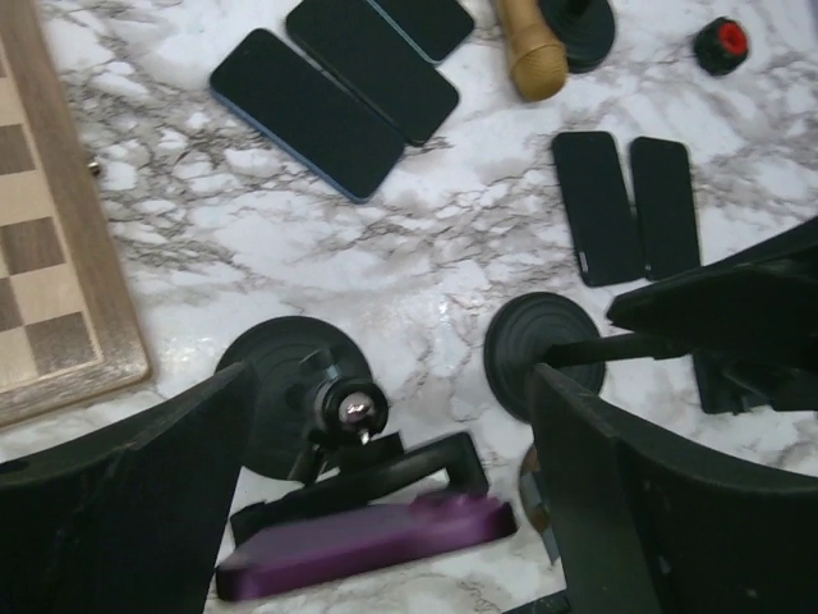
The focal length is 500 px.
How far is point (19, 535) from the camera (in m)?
0.061
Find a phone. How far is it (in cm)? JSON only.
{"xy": [265, 82], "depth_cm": 37.7}
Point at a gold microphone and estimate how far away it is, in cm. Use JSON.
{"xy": [538, 63], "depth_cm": 42.7}
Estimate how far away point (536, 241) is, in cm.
44.4
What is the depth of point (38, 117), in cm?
30.9
